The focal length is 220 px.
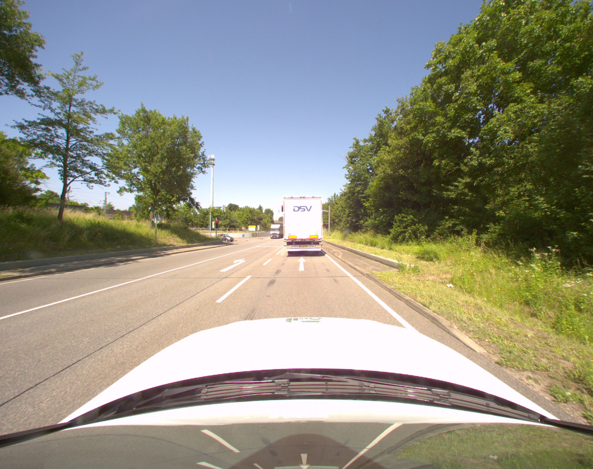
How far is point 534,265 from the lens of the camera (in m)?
5.75

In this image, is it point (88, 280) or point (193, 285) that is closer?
point (193, 285)

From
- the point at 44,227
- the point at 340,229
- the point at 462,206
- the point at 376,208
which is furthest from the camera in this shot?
the point at 340,229

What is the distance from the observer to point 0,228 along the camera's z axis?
37.3ft

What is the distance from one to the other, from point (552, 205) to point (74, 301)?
1241 centimetres

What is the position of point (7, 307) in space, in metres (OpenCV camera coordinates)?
(-6.46, 1.61, 4.89)

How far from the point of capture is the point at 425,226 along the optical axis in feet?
39.6

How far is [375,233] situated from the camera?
18001 mm

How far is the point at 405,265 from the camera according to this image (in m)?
7.75

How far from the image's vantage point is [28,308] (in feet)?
15.7

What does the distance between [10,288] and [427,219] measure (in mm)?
16818

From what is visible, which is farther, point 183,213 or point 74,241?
point 183,213

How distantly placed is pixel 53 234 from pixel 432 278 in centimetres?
1959

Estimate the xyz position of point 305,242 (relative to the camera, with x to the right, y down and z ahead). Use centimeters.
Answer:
(38, 76, 1794)

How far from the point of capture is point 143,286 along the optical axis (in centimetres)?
672

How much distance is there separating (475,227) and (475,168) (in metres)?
2.70

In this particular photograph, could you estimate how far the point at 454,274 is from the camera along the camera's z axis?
21.1 ft

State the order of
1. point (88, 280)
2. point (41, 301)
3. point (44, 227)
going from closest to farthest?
point (41, 301) → point (88, 280) → point (44, 227)

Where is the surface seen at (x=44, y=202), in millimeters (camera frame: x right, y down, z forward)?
(-29866, -3571, 25858)

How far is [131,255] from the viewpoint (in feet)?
48.5

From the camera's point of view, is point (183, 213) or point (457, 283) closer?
point (457, 283)

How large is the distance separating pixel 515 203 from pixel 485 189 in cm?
270

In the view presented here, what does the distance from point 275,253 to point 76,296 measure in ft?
42.7
